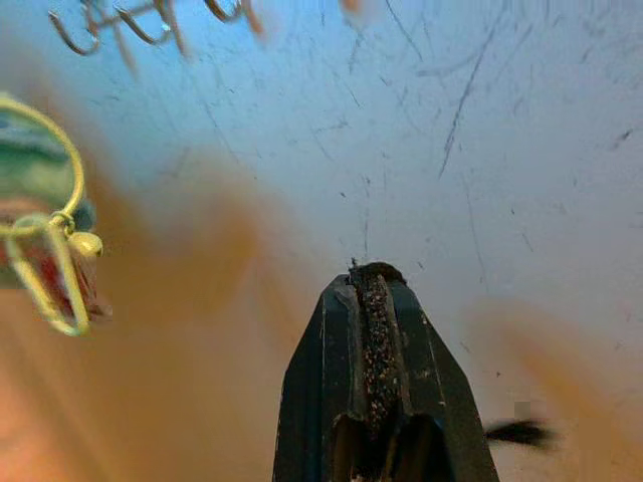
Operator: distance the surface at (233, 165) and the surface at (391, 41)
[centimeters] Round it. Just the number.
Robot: 9
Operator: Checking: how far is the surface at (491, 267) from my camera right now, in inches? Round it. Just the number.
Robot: 6
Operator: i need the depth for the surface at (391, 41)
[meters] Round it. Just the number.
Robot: 0.13
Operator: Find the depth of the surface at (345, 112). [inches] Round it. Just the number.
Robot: 6
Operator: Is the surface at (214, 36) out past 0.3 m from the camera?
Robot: No
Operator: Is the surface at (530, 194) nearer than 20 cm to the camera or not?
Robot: Yes
